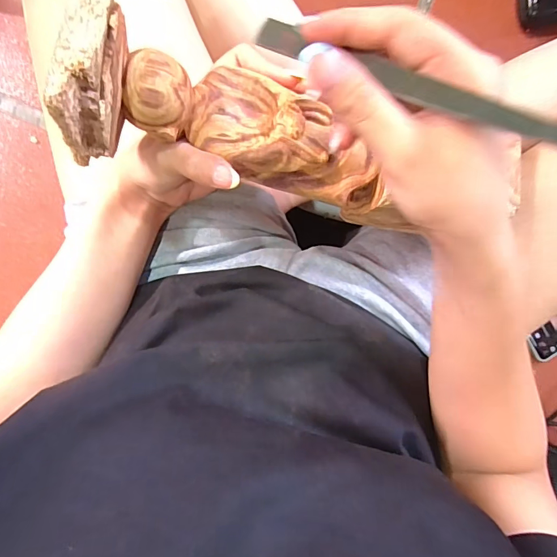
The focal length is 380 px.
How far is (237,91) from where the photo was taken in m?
0.248

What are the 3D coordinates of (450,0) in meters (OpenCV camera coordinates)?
(0.213, -0.340, 0.474)

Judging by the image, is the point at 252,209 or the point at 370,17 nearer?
the point at 370,17

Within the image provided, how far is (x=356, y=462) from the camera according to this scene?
7.69 inches

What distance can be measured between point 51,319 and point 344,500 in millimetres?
238

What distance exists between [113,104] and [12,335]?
0.188 meters

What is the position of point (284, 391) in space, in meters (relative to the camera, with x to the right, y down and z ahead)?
(0.004, 0.075, 0.250)

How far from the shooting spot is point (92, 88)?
0.639ft

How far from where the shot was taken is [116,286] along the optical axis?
30.8 centimetres

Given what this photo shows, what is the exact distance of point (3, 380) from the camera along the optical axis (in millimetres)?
282

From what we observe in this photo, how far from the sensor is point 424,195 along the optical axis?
6.99 inches

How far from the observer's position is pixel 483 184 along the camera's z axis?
172mm

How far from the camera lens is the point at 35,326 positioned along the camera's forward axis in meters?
0.288

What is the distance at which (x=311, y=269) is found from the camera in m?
0.331

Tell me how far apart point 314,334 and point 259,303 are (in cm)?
4.5

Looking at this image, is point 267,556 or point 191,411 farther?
point 191,411

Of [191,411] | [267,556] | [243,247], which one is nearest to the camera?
[267,556]

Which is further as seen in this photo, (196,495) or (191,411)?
(191,411)

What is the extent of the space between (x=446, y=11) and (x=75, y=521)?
0.608 meters

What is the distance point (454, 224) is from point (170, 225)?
23.7 cm

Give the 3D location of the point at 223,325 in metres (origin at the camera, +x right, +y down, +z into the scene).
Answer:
(-0.039, 0.034, 0.277)

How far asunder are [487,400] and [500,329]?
0.057 metres

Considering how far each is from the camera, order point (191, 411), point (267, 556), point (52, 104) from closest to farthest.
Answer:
1. point (267, 556)
2. point (52, 104)
3. point (191, 411)
